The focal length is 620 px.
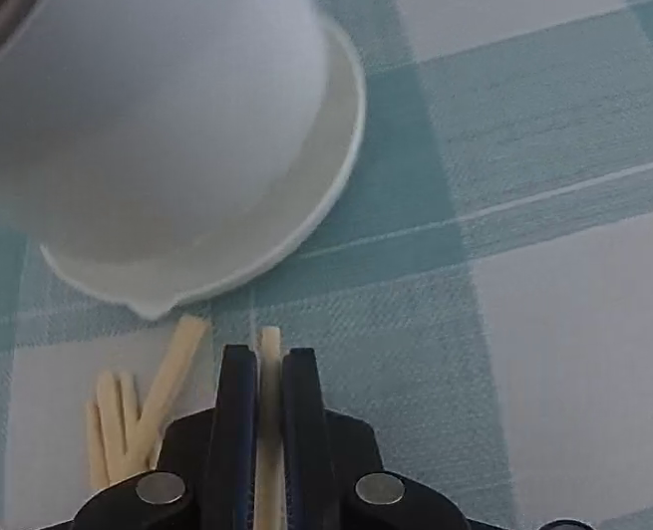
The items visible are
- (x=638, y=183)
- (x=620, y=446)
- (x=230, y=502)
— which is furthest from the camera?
(x=638, y=183)

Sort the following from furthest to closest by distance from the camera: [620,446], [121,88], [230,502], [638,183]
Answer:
[638,183] → [620,446] → [121,88] → [230,502]

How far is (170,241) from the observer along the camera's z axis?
152 millimetres

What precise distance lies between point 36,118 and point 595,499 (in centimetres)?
14.2

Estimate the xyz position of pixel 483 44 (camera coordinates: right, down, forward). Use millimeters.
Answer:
(51, -69, 182)

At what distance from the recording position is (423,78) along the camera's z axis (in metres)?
0.183

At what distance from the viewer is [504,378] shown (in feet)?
0.465

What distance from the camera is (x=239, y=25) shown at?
119 millimetres

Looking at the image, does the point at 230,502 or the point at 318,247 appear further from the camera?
the point at 318,247

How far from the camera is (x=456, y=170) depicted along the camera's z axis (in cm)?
16.8

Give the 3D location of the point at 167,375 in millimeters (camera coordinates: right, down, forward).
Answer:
(-43, 31, 163)

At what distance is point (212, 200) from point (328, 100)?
0.143ft

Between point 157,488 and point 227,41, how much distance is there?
0.282ft

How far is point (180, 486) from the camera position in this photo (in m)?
0.081

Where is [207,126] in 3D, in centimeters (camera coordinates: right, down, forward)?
(-2.5, -3.0, 12.7)

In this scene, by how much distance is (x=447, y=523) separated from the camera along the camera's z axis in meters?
0.076

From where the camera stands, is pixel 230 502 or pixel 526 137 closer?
pixel 230 502

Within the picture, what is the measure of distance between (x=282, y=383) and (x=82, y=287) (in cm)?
8.7

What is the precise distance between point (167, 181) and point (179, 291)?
0.040 metres

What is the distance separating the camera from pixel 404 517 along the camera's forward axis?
0.255 ft

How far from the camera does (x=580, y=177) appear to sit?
6.12 inches

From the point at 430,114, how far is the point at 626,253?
0.071 m

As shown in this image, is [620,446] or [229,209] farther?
[229,209]
